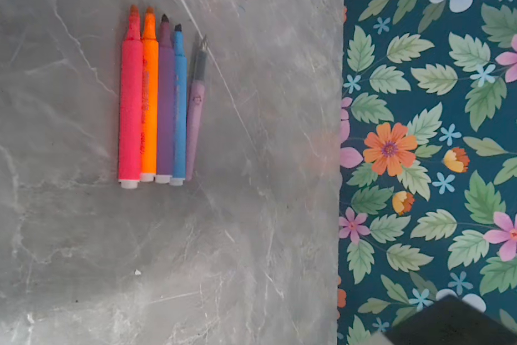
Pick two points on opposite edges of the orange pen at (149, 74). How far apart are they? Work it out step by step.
Physical size ~ 12.2 cm
Edge pixels: (148, 181), (151, 8)
Apparent size = sqrt((151 - 148)**2 + (181 - 8)**2) = 173 px
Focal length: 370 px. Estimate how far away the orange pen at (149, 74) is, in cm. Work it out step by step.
Distance = focal length * physical size / apparent size = 370 * 12.2 / 173 = 26.1 cm
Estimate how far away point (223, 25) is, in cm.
37.0
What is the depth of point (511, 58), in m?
0.560
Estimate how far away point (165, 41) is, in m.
0.292
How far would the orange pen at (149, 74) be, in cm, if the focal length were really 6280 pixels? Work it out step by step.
Distance = focal length * physical size / apparent size = 6280 * 12.2 / 173 = 442.9 cm
